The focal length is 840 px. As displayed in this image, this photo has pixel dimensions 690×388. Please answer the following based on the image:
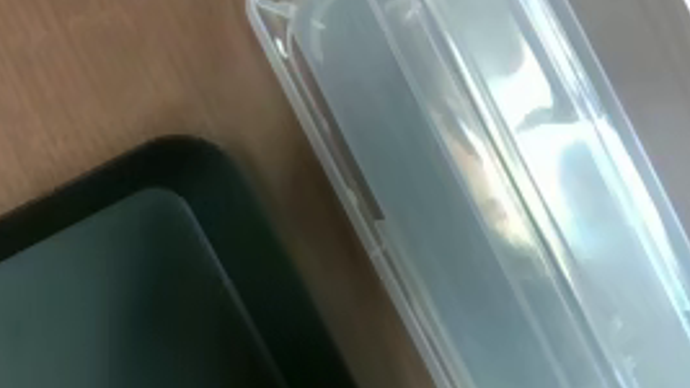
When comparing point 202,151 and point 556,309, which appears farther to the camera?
point 202,151

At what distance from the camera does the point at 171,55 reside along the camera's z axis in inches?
12.59

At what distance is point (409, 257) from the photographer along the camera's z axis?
0.337 meters

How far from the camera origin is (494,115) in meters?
0.252

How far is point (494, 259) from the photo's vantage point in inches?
11.34

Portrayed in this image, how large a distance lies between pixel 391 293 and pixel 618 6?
0.146 metres

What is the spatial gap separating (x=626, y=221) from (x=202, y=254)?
0.196 meters

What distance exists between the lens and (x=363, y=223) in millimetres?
339

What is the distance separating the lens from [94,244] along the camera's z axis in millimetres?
291

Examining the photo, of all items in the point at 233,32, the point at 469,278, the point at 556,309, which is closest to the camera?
the point at 556,309

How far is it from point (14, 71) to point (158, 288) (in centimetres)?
9.4

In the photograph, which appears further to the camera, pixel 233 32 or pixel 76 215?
pixel 233 32

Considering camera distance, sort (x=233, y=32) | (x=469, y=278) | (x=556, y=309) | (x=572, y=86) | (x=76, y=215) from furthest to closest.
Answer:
(x=572, y=86), (x=233, y=32), (x=469, y=278), (x=76, y=215), (x=556, y=309)

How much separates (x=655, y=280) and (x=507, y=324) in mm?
124

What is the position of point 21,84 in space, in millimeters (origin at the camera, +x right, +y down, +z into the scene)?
(-117, -40, 293)

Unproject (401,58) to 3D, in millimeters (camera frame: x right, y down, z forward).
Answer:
(16, -42, 271)

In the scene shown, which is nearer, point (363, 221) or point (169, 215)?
point (169, 215)

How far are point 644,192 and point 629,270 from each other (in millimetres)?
35

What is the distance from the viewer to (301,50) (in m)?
0.339

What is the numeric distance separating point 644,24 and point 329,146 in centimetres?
13.1

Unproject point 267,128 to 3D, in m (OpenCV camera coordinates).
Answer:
(-0.032, -0.026, 0.331)

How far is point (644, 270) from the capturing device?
15.49 inches

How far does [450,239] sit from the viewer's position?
12.25 inches
